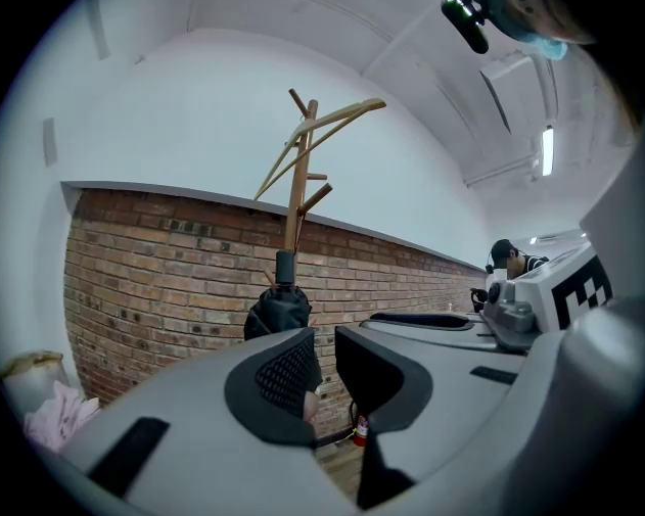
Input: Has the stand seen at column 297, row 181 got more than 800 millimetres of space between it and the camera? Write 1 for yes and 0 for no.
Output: 0
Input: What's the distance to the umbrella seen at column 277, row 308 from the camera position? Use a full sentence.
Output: The umbrella seen at column 277, row 308 sits 226 millimetres from the camera.
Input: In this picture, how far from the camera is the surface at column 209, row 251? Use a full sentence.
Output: The estimated depth of the surface at column 209, row 251 from the camera is 557 millimetres.
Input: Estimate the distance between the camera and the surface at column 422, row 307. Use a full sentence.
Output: From the viewpoint of this photo, the surface at column 422, row 307 is 1149 millimetres away.
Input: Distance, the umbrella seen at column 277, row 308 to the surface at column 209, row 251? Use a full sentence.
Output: As the crow flies, the umbrella seen at column 277, row 308 to the surface at column 209, row 251 is 531 millimetres.
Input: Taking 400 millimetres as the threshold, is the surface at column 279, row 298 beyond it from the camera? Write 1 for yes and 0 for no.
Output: 0
